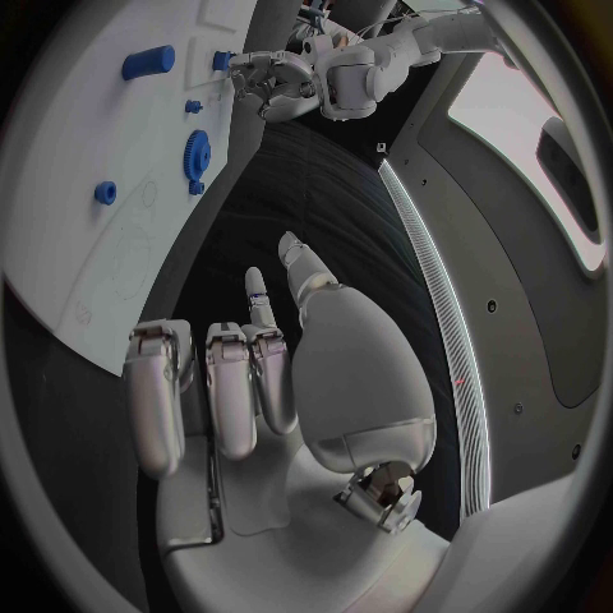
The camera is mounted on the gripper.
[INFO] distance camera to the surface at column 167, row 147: 4.9 in
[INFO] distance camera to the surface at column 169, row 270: 9.3 in
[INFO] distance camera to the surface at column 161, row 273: 8.4 in
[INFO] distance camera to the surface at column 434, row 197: 58.1 in
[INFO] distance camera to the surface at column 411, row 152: 69.8 in
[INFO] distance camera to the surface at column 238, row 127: 13.0 in
